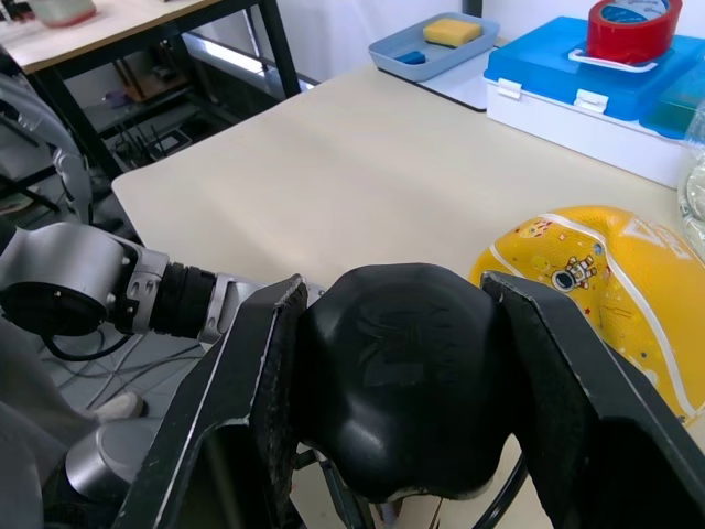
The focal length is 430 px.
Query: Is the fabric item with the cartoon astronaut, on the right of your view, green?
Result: No, it's yellow
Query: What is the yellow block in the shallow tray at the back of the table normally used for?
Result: Wiping or scrubbing things clean
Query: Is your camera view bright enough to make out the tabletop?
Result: Yes, the tabletop is well lit
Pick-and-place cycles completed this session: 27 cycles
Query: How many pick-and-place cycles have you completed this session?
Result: I have completed 27 cycles this session.
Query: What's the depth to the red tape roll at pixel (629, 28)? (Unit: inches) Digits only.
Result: 19
